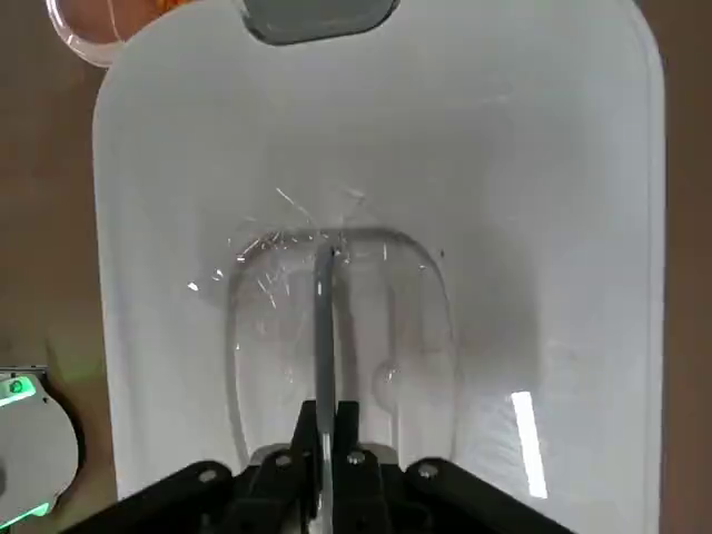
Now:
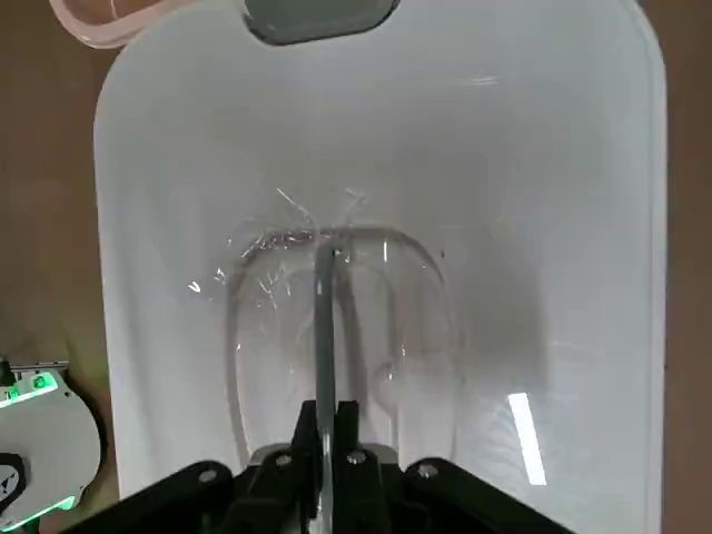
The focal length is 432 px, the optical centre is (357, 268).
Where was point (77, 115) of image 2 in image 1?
[66, 117]
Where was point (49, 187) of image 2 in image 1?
[33, 188]
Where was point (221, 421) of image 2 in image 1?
hidden
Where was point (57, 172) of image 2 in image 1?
[42, 174]
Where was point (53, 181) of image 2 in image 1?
[38, 183]
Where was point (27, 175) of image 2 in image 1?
[9, 174]
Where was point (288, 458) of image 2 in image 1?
on the gripper
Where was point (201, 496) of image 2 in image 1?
on the gripper
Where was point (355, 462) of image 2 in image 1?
on the gripper
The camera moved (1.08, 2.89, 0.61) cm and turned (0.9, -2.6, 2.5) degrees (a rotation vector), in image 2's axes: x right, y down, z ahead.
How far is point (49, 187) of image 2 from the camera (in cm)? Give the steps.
Same point in image 1: (33, 188)
Lens distortion: small
Corrected for the turn = (33, 188) rotated by (-0.9, 2.6, -2.5) degrees = (61, 211)
Disparity in y = 211 - 187 = 24 px
Pixels from centre = 211 - 268 = -57 px
Depth = (focal length * move down - pixels from centre * move ahead) / disparity = (432 * 2.89 - (-57) * 0.61) / 24 = (1248.48 - (-34.77)) / 24 = 1283.25 / 24 = 53.5 cm
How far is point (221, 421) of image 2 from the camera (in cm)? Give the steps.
Same point in image 1: hidden, so can't triangulate
Depth ~ 18.9 cm
